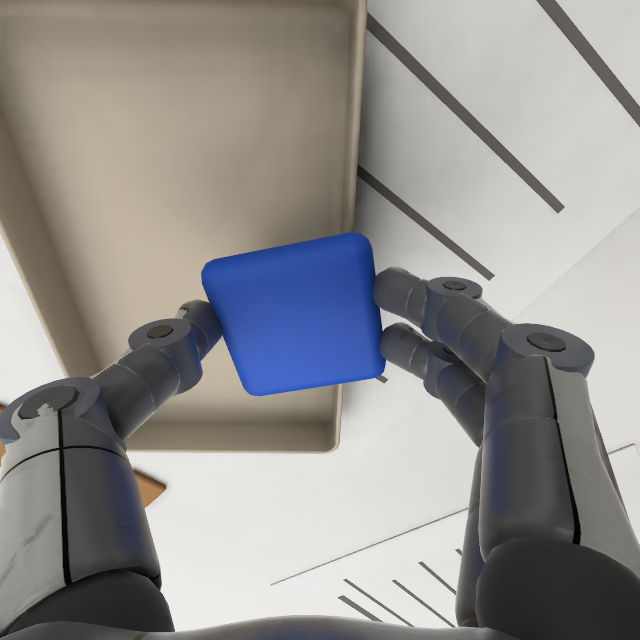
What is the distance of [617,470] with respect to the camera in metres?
0.263

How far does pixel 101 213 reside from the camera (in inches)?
6.42

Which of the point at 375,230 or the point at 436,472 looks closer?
the point at 375,230

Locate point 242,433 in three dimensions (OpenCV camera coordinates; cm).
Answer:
(-5.1, 7.4, 21.8)

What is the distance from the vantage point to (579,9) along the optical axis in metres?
0.130

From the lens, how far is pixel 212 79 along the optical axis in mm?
137

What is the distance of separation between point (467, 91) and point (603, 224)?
99 millimetres

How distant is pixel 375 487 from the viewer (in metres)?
0.275

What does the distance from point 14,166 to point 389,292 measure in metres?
0.169

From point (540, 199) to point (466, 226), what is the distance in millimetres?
36

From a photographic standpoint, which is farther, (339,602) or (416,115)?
(339,602)

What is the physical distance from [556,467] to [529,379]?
20 millimetres

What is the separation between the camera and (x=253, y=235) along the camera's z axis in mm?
169

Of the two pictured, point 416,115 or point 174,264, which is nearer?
point 416,115

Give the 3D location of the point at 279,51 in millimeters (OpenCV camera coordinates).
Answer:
(-16, -107, 133)

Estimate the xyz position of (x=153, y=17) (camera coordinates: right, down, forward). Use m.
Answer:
(-0.064, -0.116, 0.127)

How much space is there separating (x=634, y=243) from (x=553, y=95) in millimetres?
93

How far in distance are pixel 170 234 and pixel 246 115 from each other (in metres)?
0.067

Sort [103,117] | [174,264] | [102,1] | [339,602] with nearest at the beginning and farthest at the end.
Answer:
[102,1] → [103,117] → [174,264] → [339,602]

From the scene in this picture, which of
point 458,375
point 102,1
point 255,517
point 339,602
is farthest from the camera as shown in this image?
point 339,602

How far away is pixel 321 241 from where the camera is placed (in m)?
0.112

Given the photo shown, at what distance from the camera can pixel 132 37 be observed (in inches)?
5.15

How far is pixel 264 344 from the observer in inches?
4.97
